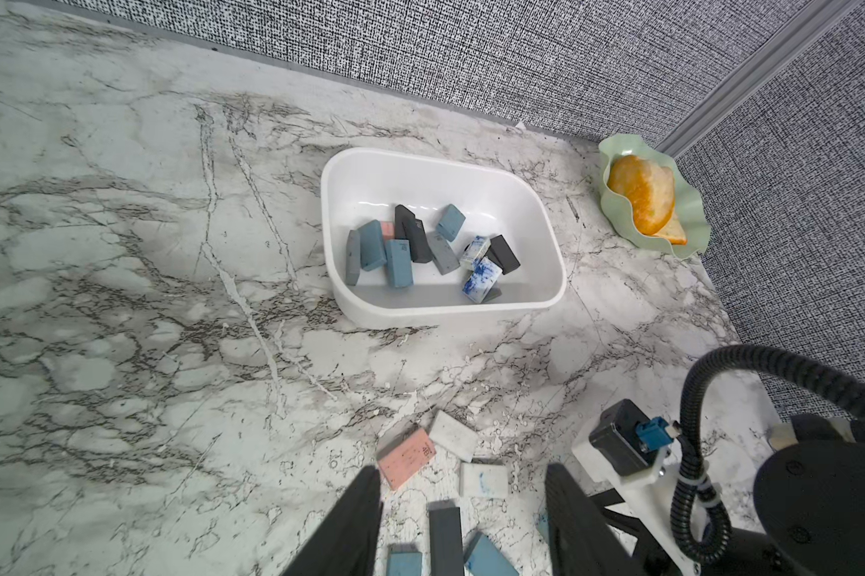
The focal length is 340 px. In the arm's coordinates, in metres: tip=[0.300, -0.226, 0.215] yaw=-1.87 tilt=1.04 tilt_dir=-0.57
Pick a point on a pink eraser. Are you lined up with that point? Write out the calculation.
Pink eraser: at (408, 457)
Going straight down, the gripper lands at: (344, 486)
Error right in the picture ~ 0.045 m
Error up in the picture ~ 0.020 m
Picture right, in the arm's axes = (cos(yaw), sin(yaw)) = (cos(-1.87), sin(-1.87)) = (-0.295, -0.956)
Picture up, in the arm's axes = (-sin(yaw), cos(yaw)) = (0.956, -0.295)
Move = error right * picture right + error up * picture up = 0.045 * (-0.295, -0.956) + 0.020 * (0.956, -0.295) = (0.006, -0.049) m
Target = tip + move = (0.300, -0.226) + (0.006, -0.049) = (0.306, -0.275) m
Length of the move = sqrt(0.006**2 + (-0.049)**2) = 0.049 m
Lined up (within 0.02 m)? 0.049 >= 0.02, so no
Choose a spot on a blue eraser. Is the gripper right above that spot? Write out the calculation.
Blue eraser: at (371, 233)
Going straight down, the gripper lands at: (344, 486)
Error right in the picture ~ -0.010 m (measured in the arm's xy plane; from this camera angle, the point appears right of the landing spot)
Error up in the picture ~ 0.203 m
Picture right, in the arm's axes = (cos(yaw), sin(yaw)) = (cos(-1.87), sin(-1.87)) = (-0.295, -0.956)
Picture up, in the arm's axes = (-sin(yaw), cos(yaw)) = (0.956, -0.295)
Move = error right * picture right + error up * picture up = -0.010 * (-0.295, -0.956) + 0.203 * (0.956, -0.295) = (0.197, -0.050) m
Target = tip + move = (0.300, -0.226) + (0.197, -0.050) = (0.497, -0.276) m
Length of the move = sqrt(0.197**2 + (-0.050)**2) = 0.203 m
Lined up (within 0.02 m)? 0.203 >= 0.02, so no
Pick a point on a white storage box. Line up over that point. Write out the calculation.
White storage box: at (371, 178)
Going straight down, the gripper lands at: (344, 486)
Error right in the picture ~ -0.020 m (measured in the arm's xy plane; from this camera angle, the point appears right of the landing spot)
Error up in the picture ~ 0.253 m
Picture right, in the arm's axes = (cos(yaw), sin(yaw)) = (cos(-1.87), sin(-1.87)) = (-0.295, -0.956)
Picture up, in the arm's axes = (-sin(yaw), cos(yaw)) = (0.956, -0.295)
Move = error right * picture right + error up * picture up = -0.020 * (-0.295, -0.956) + 0.253 * (0.956, -0.295) = (0.248, -0.056) m
Target = tip + move = (0.300, -0.226) + (0.248, -0.056) = (0.548, -0.282) m
Length of the move = sqrt(0.248**2 + (-0.056)**2) = 0.254 m
Already lined up (within 0.02 m)? 0.254 >= 0.02, so no
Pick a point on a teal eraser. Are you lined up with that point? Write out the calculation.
Teal eraser: at (398, 248)
Going straight down, the gripper lands at: (344, 486)
Error right in the picture ~ 0.016 m
Error up in the picture ~ 0.189 m
Picture right, in the arm's axes = (cos(yaw), sin(yaw)) = (cos(-1.87), sin(-1.87)) = (-0.295, -0.956)
Picture up, in the arm's axes = (-sin(yaw), cos(yaw)) = (0.956, -0.295)
Move = error right * picture right + error up * picture up = 0.016 * (-0.295, -0.956) + 0.189 * (0.956, -0.295) = (0.176, -0.071) m
Target = tip + move = (0.300, -0.226) + (0.176, -0.071) = (0.476, -0.297) m
Length of the move = sqrt(0.176**2 + (-0.071)**2) = 0.190 m
Lined up (within 0.02 m)? 0.190 >= 0.02, so no
